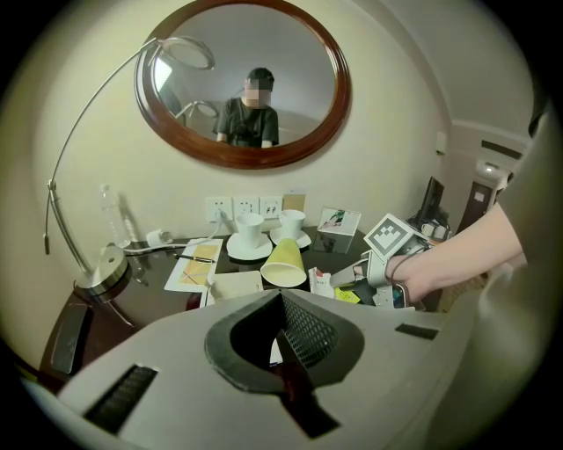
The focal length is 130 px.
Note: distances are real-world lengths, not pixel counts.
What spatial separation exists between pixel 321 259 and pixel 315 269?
7.3 centimetres

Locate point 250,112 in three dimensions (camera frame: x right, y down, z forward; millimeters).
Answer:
(-88, -343, 343)

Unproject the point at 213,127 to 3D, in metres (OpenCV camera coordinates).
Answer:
(-0.194, -0.281, 0.323)

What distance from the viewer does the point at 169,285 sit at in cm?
24.5

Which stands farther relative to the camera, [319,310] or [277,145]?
[277,145]

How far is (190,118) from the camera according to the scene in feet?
0.934

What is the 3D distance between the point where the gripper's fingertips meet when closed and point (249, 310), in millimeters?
50

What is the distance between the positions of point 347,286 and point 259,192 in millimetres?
398

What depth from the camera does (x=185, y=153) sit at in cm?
31.8

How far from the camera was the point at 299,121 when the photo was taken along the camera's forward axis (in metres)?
0.401

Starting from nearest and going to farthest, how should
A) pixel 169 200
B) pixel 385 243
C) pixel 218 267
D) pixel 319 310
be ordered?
1. pixel 319 310
2. pixel 385 243
3. pixel 218 267
4. pixel 169 200

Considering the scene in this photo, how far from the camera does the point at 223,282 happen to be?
11.11 inches

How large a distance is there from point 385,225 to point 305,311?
0.195 m

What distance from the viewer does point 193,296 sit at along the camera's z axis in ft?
0.779

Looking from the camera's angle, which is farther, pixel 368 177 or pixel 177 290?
pixel 368 177

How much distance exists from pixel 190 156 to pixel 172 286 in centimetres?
35.9

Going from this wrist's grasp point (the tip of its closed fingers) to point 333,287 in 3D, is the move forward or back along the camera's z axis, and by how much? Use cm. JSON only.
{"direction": "forward", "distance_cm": 17.0}

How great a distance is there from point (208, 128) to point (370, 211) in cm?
93.6

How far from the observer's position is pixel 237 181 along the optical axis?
43.0 cm

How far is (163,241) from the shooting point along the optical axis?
347 mm

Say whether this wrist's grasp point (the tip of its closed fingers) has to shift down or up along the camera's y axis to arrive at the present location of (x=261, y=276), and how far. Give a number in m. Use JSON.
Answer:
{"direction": "down", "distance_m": 0.082}

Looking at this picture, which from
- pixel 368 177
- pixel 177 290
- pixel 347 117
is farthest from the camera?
pixel 368 177

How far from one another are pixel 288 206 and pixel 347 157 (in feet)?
1.210

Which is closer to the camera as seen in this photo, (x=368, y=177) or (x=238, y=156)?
(x=238, y=156)

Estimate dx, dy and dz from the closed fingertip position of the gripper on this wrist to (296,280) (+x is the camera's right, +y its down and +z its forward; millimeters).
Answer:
(32, 82, 177)

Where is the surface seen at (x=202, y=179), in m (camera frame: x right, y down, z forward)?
(-0.244, -0.137, 0.385)

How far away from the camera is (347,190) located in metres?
0.616
